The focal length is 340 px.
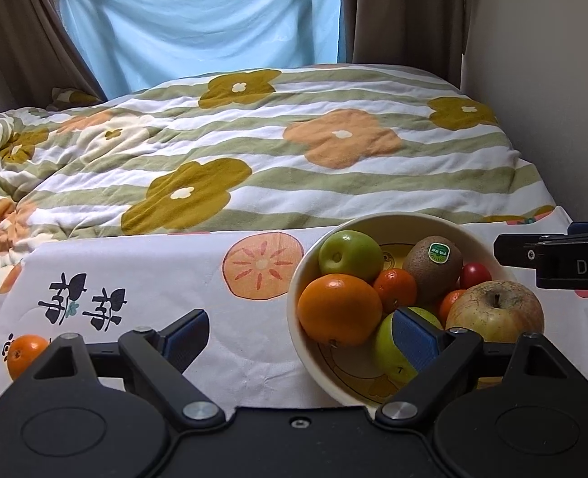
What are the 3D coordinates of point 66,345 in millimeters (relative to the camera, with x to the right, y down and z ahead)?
(-70, 32, 83)

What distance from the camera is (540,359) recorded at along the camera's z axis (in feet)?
0.255

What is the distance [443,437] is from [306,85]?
109.8 centimetres

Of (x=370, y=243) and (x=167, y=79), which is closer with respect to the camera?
(x=370, y=243)

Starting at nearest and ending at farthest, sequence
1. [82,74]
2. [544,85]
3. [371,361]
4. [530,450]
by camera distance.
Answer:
[530,450] → [371,361] → [544,85] → [82,74]

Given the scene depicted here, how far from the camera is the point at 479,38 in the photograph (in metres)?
0.980

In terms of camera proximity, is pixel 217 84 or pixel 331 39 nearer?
pixel 217 84

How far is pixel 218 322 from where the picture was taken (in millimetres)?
288

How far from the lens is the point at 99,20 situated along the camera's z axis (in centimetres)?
112.7

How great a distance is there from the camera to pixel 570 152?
677mm

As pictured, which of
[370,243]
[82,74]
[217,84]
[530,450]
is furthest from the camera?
[82,74]

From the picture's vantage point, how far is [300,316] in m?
0.243

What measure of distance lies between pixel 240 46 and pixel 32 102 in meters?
1.118

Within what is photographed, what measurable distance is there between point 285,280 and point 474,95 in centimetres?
126.5

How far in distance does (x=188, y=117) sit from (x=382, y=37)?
844 millimetres

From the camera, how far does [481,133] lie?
0.751 m

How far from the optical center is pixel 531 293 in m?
0.184

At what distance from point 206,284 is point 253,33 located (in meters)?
1.363

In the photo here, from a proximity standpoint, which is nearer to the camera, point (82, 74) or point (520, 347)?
point (520, 347)

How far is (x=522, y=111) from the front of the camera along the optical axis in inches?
33.98

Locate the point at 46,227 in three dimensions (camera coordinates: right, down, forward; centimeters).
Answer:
(-63.9, -3.0, 69.9)

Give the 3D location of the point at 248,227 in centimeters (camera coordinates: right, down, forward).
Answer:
(-8.3, -2.1, 60.9)

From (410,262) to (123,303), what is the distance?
0.277m
